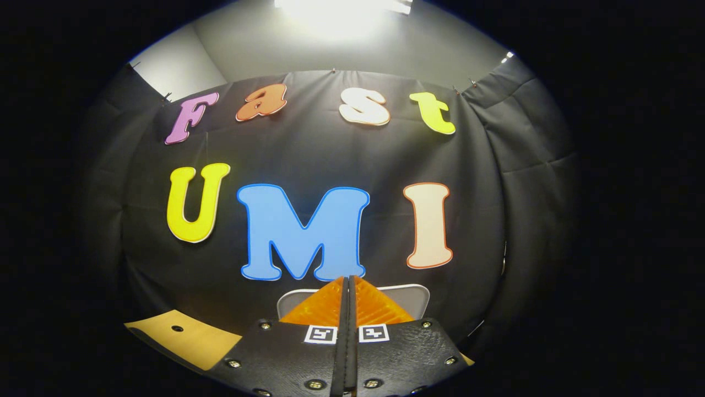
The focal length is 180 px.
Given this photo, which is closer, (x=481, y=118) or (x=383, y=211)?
(x=383, y=211)

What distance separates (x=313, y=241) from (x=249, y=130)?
45.5 centimetres

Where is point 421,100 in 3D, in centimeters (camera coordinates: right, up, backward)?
(31.0, 49.7, -57.8)

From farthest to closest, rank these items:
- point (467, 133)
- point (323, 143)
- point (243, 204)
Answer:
point (467, 133), point (323, 143), point (243, 204)

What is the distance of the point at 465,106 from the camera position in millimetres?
597

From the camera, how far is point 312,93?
1.742 feet

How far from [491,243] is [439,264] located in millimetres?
268

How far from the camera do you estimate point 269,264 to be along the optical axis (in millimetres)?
399

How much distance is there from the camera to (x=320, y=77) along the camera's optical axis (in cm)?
55.5

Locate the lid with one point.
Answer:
(410, 297)

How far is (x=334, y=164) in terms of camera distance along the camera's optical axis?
0.477m

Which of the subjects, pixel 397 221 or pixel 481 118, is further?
pixel 481 118

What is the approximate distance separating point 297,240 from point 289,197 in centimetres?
12.8

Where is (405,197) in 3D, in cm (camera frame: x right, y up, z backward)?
(16.1, 1.9, -48.0)

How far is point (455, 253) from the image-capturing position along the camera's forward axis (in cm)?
46.8

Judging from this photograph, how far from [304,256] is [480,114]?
1.007 metres

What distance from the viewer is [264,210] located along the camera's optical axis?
423mm

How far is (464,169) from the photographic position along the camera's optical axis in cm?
52.8
